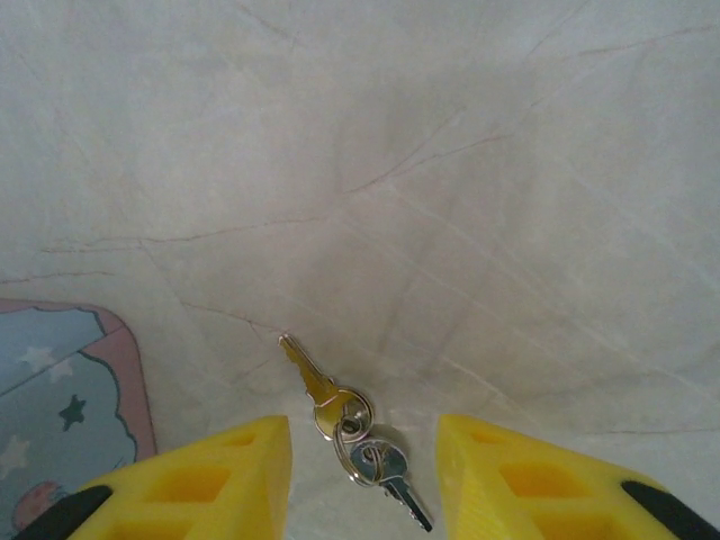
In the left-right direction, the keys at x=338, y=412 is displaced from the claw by 5mm left.
